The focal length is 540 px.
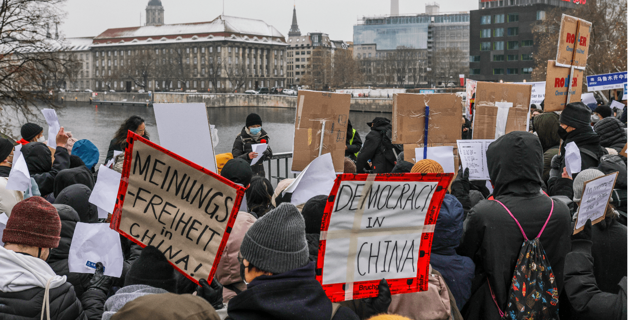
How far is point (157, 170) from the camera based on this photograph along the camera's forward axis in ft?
7.04

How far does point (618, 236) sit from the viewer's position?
8.34ft

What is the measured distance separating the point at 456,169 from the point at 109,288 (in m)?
3.39

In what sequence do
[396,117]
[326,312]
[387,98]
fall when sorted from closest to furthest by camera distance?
[326,312] → [396,117] → [387,98]

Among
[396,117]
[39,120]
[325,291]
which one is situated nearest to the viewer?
[325,291]

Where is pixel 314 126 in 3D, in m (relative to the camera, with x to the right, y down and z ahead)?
(0.00, -0.29, 4.70)

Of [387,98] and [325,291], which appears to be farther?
[387,98]

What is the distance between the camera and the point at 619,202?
2.99m

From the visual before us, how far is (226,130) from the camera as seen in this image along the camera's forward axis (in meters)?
42.2

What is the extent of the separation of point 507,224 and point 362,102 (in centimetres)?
5849

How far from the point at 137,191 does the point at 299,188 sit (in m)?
1.21

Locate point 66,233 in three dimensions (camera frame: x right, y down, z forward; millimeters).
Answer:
(-1237, 367, 2678)

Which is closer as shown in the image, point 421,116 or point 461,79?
point 421,116

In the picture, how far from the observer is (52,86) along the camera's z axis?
21.3 metres

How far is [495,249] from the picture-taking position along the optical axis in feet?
8.17

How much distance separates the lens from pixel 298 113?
4590 mm

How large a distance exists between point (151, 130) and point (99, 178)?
42.0m

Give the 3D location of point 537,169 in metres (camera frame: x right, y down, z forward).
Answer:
(1.07, 0.04, 2.58)

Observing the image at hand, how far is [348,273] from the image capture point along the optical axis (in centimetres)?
219

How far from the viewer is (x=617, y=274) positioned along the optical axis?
2.53 m

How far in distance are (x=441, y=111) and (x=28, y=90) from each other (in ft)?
59.2

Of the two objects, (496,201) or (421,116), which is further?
(421,116)

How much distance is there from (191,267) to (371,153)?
3.96m
